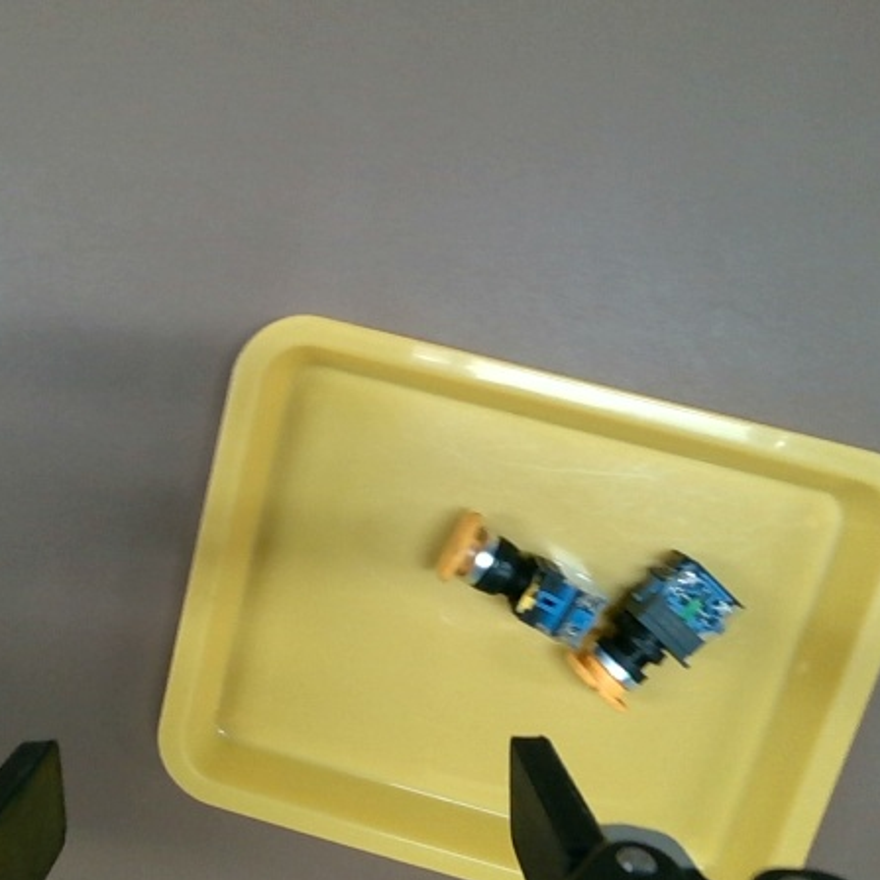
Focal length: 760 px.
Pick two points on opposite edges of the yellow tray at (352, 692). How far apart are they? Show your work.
True span ≈ 33.0 cm
Edge pixels: (196, 550), (860, 712)
Span in the image = √((860 − 196)² + (712 − 550)²) = 683 px
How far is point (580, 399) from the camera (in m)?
0.354
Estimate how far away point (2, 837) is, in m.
0.122
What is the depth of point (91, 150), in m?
0.389
